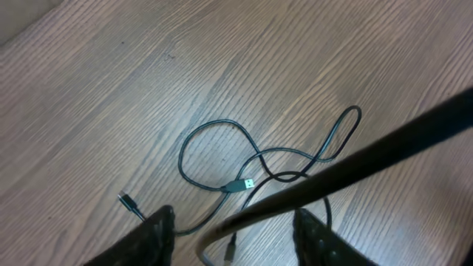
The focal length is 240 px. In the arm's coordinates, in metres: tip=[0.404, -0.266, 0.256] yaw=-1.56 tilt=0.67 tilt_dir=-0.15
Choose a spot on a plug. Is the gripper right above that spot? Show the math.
Plug: at (240, 183)
Going straight down, the gripper lands at: (214, 192)
Gap right in the picture ≈ 0.036 m
Gap up in the picture ≈ 0.013 m
Picture right, in the arm's axes = (cos(yaw), sin(yaw)) = (cos(-1.56), sin(-1.56)) = (0.011, -1.000)
Picture up, in the arm's axes = (-sin(yaw), cos(yaw)) = (1.000, 0.011)
Move = gap right × picture right + gap up × picture up = 0.036 × (0.011, -1.000) + 0.013 × (1.000, 0.011) = (0.013, -0.036) m
Target = tip + move = (0.404, -0.266) + (0.013, -0.036) = (0.417, -0.302) m
Length of the move = √(0.013² + (-0.036)²) = 0.038 m
Lined up (within 0.02 m)? 0.038 ≥ 0.02, so no
